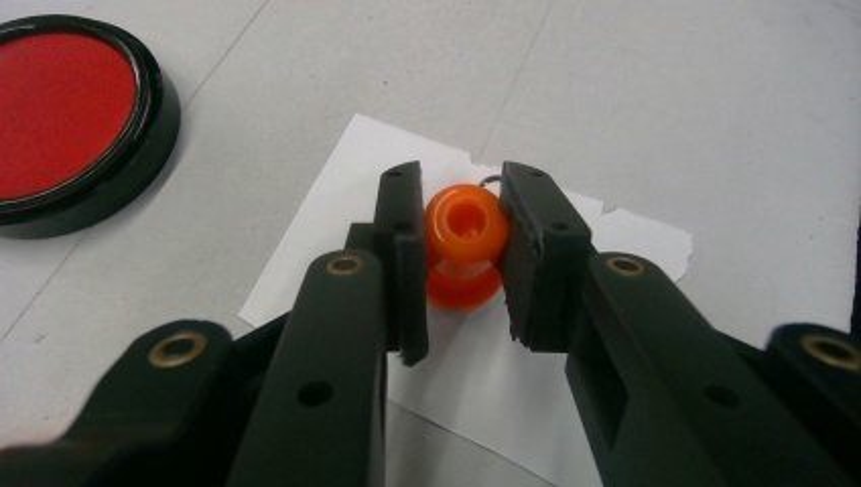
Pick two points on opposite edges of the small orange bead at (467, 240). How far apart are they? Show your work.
Real span ≈ 3.0 cm
Opposite edges: (467, 185), (467, 309)
Span in the image = 309 - 185 = 124 px
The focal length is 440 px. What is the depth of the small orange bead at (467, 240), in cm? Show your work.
Distance from the camera = focal length * real span / span in the image = 440 * 3.0 / 124 = 10.6 cm
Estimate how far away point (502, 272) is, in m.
0.102
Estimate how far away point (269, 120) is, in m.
0.136
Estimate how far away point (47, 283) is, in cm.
11.7
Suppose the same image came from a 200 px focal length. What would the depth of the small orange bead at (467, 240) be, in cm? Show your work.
Distance from the camera = focal length * real span / span in the image = 200 * 3.0 / 124 = 4.8 cm
